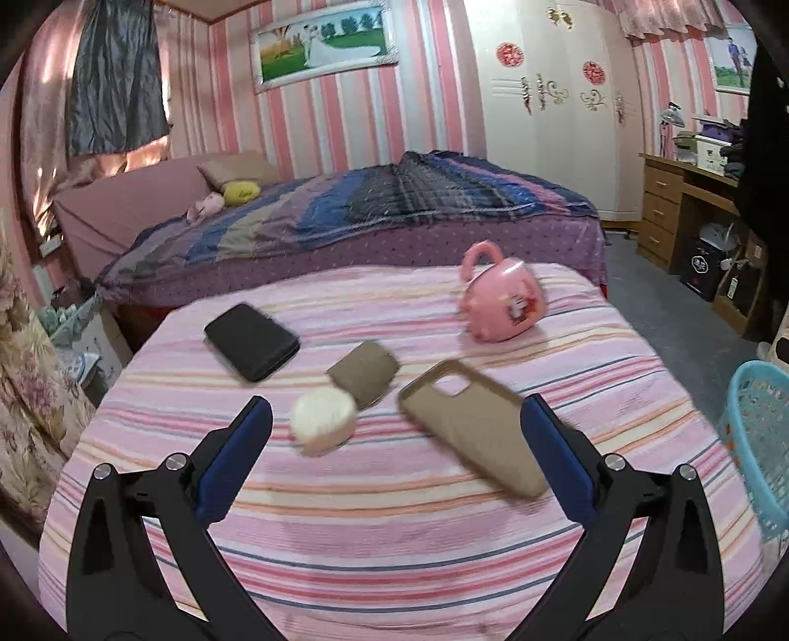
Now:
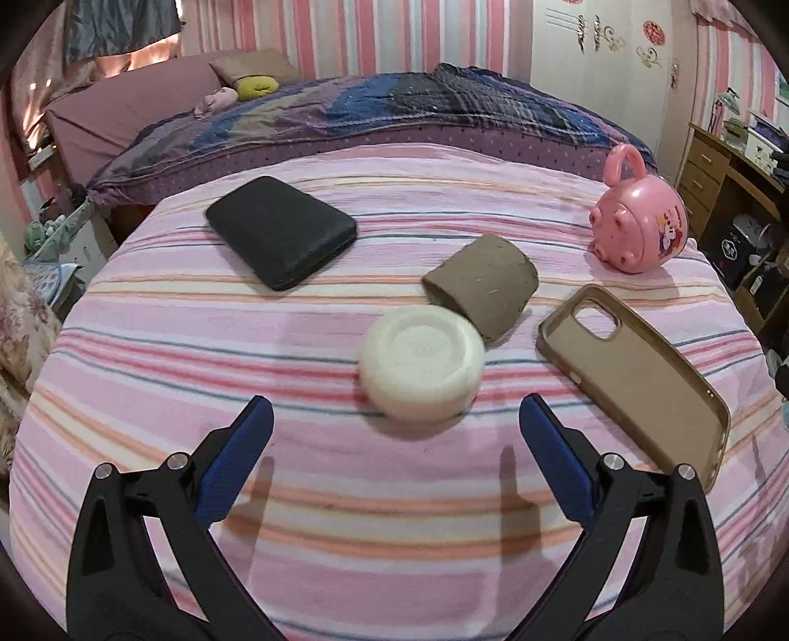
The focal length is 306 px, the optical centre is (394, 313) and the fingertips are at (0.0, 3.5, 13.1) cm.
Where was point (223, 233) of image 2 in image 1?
[217, 345]
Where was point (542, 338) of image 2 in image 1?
[399, 400]
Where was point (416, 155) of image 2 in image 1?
[347, 277]
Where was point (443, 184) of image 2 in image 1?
[360, 300]
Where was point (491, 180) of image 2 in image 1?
[395, 291]
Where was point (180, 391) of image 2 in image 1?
[194, 438]
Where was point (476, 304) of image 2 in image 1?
[354, 384]
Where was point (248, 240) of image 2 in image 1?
[233, 349]
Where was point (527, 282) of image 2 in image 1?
[390, 367]
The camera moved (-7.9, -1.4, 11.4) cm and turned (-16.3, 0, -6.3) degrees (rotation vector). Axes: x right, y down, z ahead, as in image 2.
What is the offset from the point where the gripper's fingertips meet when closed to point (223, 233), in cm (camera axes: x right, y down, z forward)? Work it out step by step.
Same point in image 1: (217, 345)
Lens distortion: too large to triangulate
Estimated depth ≈ 21.6 cm
Right of the camera ≈ -13.9 cm
Down from the camera ≈ -6.5 cm
Offset = (right, down, depth) − fingertips = (-13.9, -6.5, 21.6) − (0.0, 3.5, 13.1) = (-13.9, -10.0, 8.5) cm
Is that point where the fingertips would close? no
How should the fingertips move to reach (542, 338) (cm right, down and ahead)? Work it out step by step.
Same point in image 1: (399, 400)
Lens distortion: too large to triangulate
Estimated depth ≈ 14.9 cm
Right of the camera ≈ 7.9 cm
Down from the camera ≈ 1.3 cm
Offset = (right, down, depth) − fingertips = (7.9, 1.3, 14.9) − (0.0, 3.5, 13.1) = (7.9, -2.2, 1.8) cm
Is that point where the fingertips would close? no
